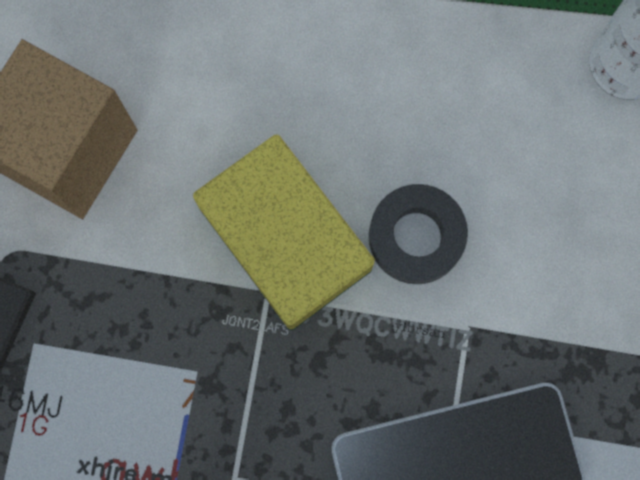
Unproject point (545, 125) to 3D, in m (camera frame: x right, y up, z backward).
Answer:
(0.152, 0.077, -0.740)

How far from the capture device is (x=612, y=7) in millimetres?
1437

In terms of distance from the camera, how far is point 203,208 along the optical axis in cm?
69.4

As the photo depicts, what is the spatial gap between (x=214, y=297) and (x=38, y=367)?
12.2cm

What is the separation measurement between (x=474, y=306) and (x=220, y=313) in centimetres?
16.6

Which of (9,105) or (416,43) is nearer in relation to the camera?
(9,105)

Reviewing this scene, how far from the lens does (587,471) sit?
70.0 cm

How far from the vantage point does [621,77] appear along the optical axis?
2.320 feet

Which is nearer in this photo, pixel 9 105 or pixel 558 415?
pixel 9 105

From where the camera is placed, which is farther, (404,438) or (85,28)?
(85,28)

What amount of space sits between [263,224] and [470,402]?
0.173 meters

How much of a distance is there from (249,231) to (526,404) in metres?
0.207

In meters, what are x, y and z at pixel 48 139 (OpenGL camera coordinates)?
(-0.159, 0.059, -0.646)

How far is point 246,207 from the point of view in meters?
0.693

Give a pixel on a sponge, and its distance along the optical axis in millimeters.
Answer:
(284, 231), 691 millimeters

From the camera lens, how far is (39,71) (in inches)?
25.71

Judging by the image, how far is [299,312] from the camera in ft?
2.236

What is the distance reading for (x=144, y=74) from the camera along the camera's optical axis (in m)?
0.746
